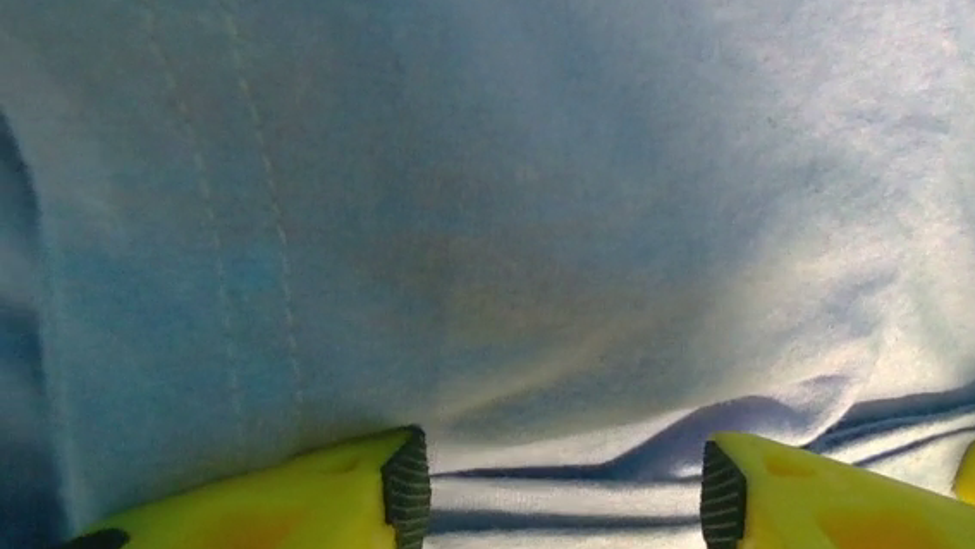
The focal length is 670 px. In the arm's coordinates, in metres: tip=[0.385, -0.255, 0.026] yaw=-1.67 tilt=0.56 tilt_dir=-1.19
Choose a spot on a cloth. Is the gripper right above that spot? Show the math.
Cloth: at (575, 141)
Going straight down, the gripper lands at: (527, 431)
Gap right in the image ≈ 0.009 m
Gap up in the image ≈ 0.043 m
Image right, in the arm's axes = (cos(yaw), sin(yaw)) = (cos(-1.67), sin(-1.67)) = (-0.099, -0.995)
Image up, in the arm's axes = (-sin(yaw), cos(yaw)) = (0.995, -0.099)
Move = gap right · image right + gap up · image up = 0.009 · (-0.099, -0.995) + 0.043 · (0.995, -0.099) = (0.042, -0.013) m
Goal = tip + move = (0.385, -0.255) + (0.042, -0.013) = (0.427, -0.268) m
Length of the move = √(0.042² + (-0.013)²) = 0.044 m
Lined up (within 0.02 m)? 0.044 ≥ 0.02, so no
